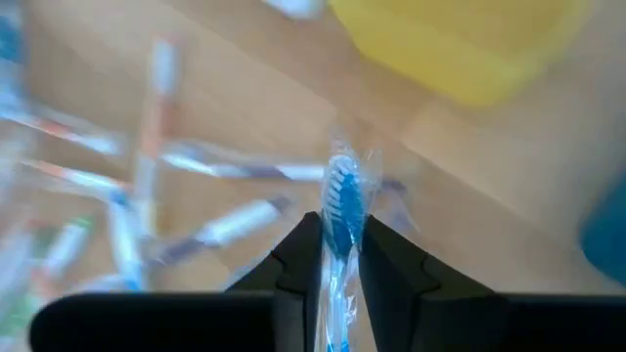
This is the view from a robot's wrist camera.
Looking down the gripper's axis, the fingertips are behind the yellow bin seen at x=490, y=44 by 5.0 in.
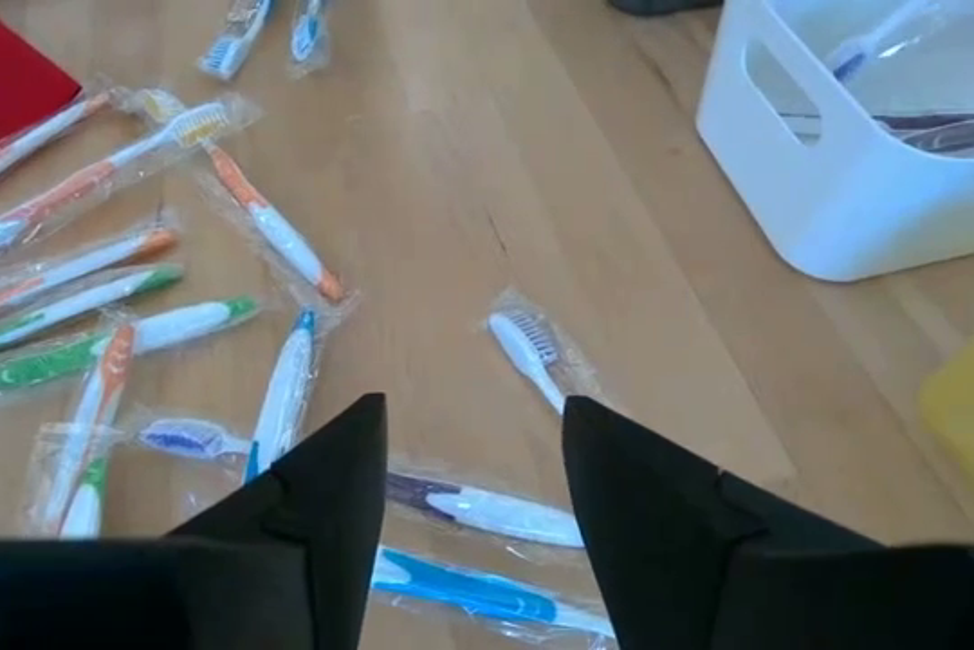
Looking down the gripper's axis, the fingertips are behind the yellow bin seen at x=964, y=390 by 3.4 in.
